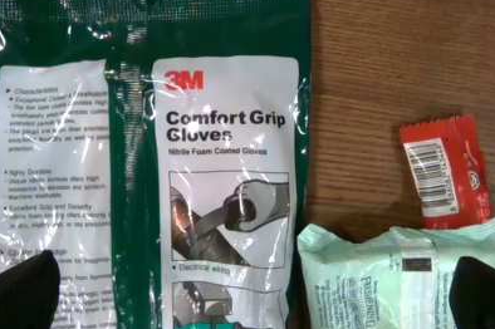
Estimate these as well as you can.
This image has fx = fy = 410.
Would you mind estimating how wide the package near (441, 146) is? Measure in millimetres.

It measures about 30 mm.

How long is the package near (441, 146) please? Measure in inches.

Looks like 1.8 in.

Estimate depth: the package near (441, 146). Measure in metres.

Looks like 0.178 m.

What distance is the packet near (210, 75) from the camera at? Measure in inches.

The packet near (210, 75) sits about 7.0 in away.

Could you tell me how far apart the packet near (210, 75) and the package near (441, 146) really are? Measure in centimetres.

Straight line: 10.5 cm.

